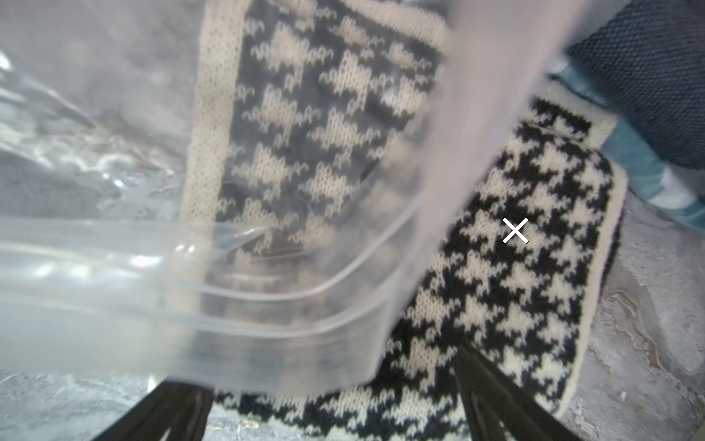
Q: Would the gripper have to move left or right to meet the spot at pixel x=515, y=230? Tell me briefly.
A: Right for the spot at pixel x=515, y=230.
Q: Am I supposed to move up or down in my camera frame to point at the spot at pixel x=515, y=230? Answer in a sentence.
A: Head up to aim at the spot at pixel x=515, y=230.
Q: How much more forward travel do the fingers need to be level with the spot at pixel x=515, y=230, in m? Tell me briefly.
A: Something like 0.067 meters.
